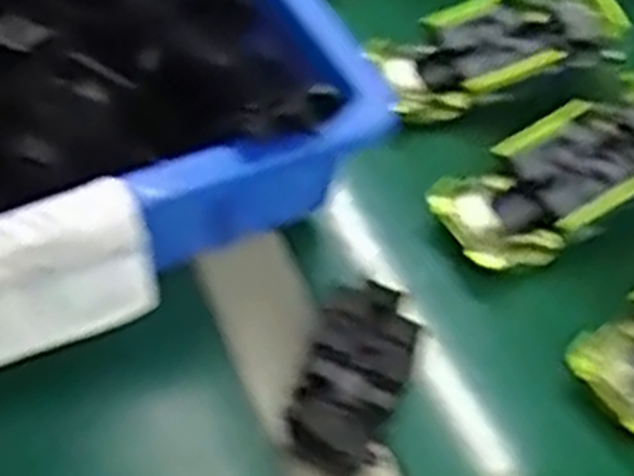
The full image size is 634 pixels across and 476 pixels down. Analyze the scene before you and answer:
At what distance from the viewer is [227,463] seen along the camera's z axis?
737 millimetres

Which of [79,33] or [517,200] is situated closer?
[79,33]

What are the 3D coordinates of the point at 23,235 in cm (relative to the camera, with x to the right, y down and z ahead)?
(-10.7, -0.1, 39.4)

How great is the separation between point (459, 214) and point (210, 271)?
123mm

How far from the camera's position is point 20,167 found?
0.464 m

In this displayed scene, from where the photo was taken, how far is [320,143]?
17.31 inches

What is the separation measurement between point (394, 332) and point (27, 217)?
0.164m

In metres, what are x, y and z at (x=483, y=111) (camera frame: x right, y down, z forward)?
(0.086, -0.066, 0.565)

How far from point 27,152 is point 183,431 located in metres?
0.319

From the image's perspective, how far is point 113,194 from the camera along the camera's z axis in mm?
408

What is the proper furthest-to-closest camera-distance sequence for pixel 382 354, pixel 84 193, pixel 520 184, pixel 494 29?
pixel 494 29
pixel 520 184
pixel 382 354
pixel 84 193

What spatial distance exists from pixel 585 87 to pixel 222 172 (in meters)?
0.232

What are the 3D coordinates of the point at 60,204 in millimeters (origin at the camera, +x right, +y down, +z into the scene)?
(-96, -12, 403)

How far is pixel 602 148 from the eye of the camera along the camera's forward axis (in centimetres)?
53.2

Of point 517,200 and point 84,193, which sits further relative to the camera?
point 517,200

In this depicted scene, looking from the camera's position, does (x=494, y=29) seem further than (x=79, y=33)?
Yes

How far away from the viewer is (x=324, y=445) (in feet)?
1.424

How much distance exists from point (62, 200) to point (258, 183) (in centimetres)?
8.1

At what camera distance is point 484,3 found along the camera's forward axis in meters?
0.585

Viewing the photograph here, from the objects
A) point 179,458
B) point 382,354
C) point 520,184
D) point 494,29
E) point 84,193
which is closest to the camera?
point 84,193

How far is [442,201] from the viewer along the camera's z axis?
51.7 cm

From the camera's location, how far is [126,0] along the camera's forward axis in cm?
48.5

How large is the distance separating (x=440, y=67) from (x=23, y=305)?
0.268 m
